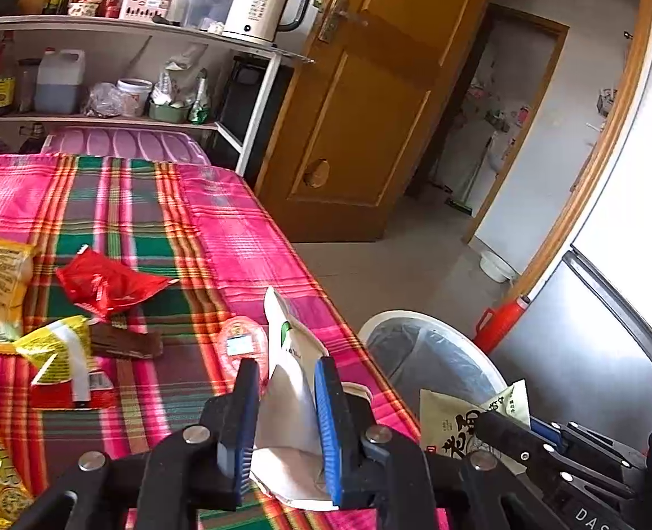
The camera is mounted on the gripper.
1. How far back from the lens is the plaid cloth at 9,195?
10.0 inches
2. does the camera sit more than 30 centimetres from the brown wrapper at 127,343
No
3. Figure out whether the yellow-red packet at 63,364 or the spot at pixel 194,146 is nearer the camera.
The yellow-red packet at 63,364
